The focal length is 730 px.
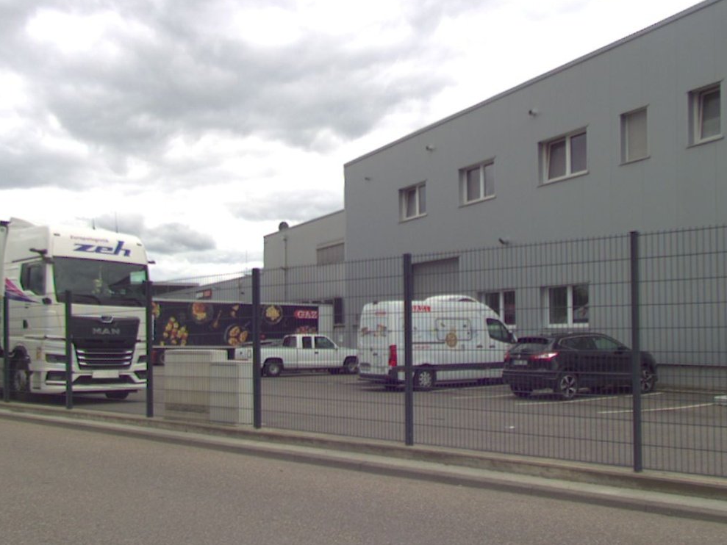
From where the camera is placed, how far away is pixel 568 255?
22942 millimetres

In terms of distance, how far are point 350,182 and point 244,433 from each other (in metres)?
27.0

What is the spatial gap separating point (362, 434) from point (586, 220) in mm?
14666

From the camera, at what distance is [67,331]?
1277 centimetres

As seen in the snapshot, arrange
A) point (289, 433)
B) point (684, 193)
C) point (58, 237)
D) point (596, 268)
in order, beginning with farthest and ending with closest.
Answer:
point (596, 268), point (684, 193), point (58, 237), point (289, 433)

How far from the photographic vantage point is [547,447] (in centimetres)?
868

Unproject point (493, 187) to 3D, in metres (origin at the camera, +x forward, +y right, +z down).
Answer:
(26.86, 4.68, -2.94)

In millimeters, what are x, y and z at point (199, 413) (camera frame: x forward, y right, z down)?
(10342, -2362, 1978)

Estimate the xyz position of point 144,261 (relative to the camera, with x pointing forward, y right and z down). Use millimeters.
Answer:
(16283, -4901, -228)

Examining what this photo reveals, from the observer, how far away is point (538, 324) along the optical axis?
2409 cm

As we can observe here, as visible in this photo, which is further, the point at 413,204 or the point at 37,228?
the point at 413,204

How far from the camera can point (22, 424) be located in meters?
12.6

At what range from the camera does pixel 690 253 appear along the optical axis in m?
19.3

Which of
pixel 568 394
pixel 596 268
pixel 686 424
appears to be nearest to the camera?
pixel 686 424

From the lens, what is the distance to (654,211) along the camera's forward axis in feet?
66.5

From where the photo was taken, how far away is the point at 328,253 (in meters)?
50.8

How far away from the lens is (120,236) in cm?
1613

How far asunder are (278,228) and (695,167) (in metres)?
45.0

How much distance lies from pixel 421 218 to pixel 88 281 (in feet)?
52.0

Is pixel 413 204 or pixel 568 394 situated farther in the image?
pixel 413 204

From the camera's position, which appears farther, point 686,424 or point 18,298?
point 18,298

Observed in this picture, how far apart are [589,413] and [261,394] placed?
7496 mm

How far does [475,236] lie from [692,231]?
897cm
